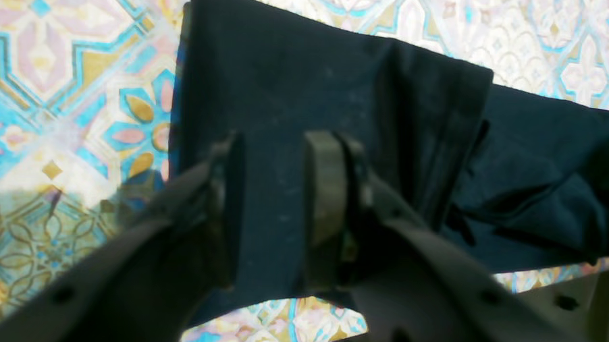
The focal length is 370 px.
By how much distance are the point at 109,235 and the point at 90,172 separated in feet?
0.12

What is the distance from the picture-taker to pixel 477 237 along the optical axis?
32.0 centimetres

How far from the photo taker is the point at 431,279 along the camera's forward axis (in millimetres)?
68

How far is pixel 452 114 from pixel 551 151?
15.9 centimetres

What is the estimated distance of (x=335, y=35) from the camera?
241 millimetres

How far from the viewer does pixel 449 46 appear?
316 millimetres

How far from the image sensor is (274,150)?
0.22 meters

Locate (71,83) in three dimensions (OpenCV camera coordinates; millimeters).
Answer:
(-124, -47, 189)

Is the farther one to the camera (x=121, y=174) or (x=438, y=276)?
(x=121, y=174)

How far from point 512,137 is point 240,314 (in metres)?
0.28

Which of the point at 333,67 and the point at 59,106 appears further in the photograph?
the point at 333,67

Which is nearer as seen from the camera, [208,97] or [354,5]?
[208,97]

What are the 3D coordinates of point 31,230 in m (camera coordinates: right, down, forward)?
(-0.144, 0.031, 0.184)

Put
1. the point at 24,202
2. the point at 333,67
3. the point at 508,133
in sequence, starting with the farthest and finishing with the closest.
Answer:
the point at 508,133 → the point at 333,67 → the point at 24,202

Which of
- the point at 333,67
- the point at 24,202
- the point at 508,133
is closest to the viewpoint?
the point at 24,202

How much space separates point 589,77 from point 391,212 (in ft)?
1.48

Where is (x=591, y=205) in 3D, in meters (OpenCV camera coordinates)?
(0.268, 0.032, 0.352)

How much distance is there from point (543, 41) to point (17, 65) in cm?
43.4

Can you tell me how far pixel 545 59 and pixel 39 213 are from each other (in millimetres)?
446

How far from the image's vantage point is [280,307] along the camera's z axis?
0.25 metres

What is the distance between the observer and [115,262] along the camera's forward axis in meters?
0.07

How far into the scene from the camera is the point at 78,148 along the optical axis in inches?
7.56

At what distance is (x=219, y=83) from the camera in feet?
0.69
